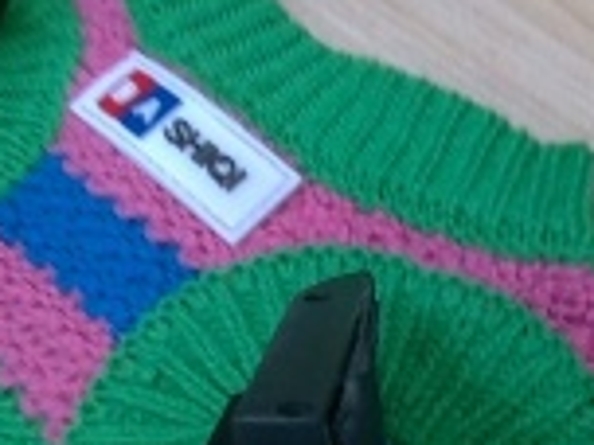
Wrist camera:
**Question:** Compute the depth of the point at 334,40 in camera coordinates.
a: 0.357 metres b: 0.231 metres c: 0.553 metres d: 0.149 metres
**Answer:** d: 0.149 metres

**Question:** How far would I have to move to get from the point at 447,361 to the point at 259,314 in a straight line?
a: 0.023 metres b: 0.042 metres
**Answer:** a: 0.023 metres

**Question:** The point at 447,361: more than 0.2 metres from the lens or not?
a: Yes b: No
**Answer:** b: No

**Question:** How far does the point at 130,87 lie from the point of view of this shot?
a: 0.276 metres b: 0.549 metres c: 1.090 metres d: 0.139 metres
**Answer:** d: 0.139 metres

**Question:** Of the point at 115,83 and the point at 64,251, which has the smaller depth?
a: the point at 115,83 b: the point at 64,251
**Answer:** b: the point at 64,251

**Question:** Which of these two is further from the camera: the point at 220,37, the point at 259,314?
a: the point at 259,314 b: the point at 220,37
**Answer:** b: the point at 220,37

